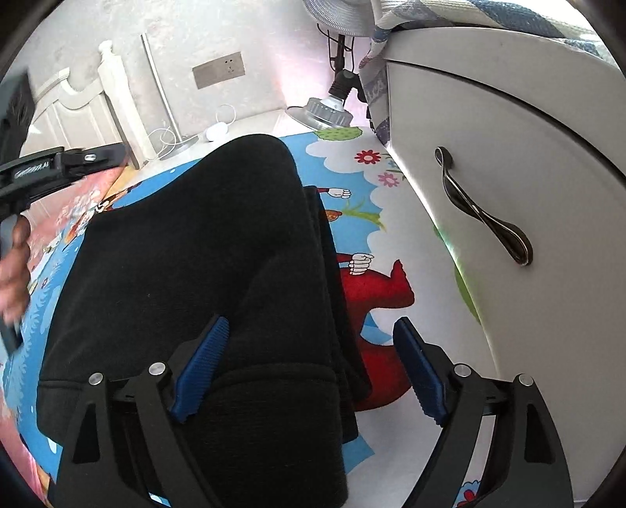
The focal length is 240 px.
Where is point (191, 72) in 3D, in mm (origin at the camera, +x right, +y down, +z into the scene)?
(-411, -623, 546)

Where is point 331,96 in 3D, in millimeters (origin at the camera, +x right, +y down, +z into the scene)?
(37, -360, 448)

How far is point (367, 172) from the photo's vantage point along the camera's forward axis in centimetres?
27.8

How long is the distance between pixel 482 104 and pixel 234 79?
0.793 meters

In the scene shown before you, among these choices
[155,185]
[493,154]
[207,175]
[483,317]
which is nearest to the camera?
[493,154]

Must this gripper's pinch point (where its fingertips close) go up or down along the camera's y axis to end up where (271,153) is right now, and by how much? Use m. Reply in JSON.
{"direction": "up", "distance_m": 0.110}

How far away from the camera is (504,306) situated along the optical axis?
0.116 m

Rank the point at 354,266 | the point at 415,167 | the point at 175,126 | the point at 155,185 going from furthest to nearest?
the point at 175,126 > the point at 155,185 > the point at 415,167 > the point at 354,266

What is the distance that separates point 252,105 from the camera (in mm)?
675

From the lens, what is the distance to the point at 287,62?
57.3cm

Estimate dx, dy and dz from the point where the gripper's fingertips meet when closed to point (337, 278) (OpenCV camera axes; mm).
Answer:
(15, -23, 45)

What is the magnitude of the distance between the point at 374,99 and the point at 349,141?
0.269ft

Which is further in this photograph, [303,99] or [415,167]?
[303,99]

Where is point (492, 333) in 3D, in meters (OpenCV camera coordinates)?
(0.123, 0.052, 0.129)

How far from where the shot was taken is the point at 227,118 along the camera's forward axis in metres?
0.701

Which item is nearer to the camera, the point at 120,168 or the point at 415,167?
the point at 415,167

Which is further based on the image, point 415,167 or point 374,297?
point 415,167

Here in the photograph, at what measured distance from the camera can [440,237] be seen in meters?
0.197

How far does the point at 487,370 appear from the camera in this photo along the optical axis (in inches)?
4.63

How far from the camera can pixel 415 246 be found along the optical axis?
19.3 centimetres

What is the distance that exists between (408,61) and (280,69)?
62.6 centimetres

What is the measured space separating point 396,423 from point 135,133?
1031 millimetres

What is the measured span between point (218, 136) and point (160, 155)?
0.774 feet

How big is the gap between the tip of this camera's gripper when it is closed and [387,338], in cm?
5.3

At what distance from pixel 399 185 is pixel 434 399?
0.781 feet

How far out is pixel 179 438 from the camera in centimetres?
4.2

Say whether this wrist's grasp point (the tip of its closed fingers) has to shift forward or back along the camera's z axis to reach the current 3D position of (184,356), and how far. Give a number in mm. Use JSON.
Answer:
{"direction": "back", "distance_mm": 53}
